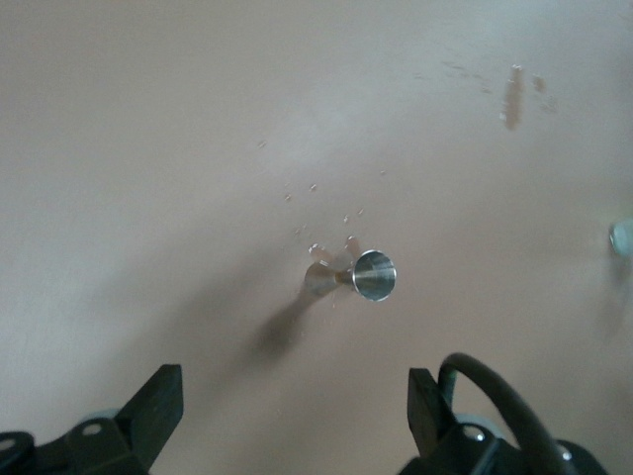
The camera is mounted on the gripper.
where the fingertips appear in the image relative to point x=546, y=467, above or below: above
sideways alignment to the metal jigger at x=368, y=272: right by 5.8 cm
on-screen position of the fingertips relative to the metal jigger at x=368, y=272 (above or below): below
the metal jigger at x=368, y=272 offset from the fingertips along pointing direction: 21.7 cm
